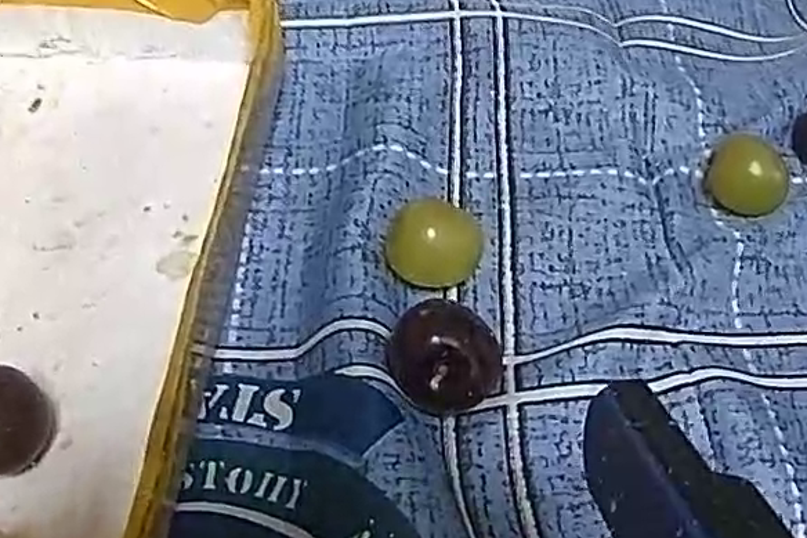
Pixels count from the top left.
Determine whether the dark plum or the green fruit is closer to the camera. Answer in JSON.
Answer: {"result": "dark plum"}
Distance of the dark plum @ [444, 354] relative to the green fruit @ [433, 244]? (Unit: centimeters) No need to be exact. Answer in JSON.
Answer: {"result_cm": 4}
